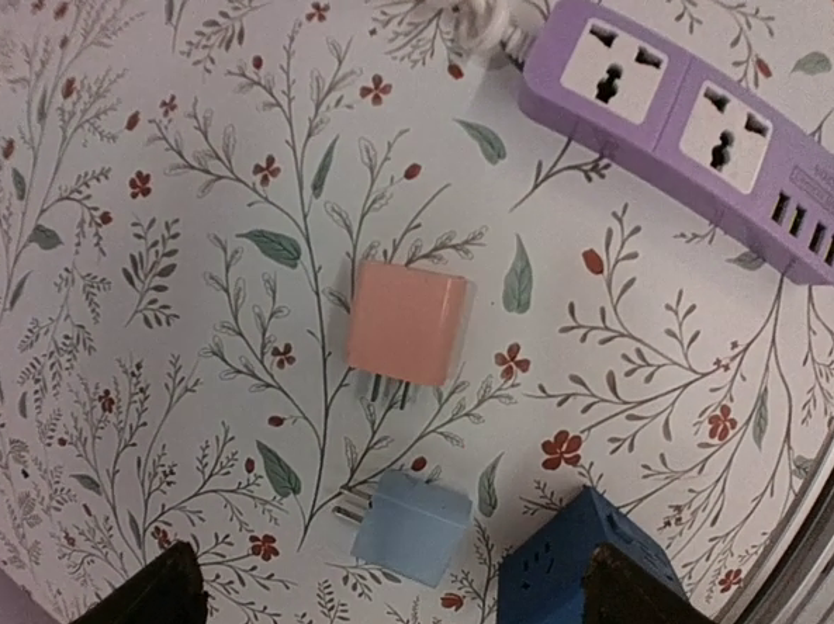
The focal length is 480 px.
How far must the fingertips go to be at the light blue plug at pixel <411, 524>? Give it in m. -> 0.102
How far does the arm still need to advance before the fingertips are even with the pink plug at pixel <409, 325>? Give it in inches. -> 3.9
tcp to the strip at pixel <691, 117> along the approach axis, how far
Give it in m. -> 0.099
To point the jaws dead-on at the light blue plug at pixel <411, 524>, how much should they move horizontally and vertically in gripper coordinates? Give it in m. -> right by 0.008 / down by 0.067
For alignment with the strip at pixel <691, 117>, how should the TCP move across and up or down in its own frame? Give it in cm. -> right by 11.0 / up by 9.9
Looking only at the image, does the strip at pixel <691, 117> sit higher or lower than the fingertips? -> higher
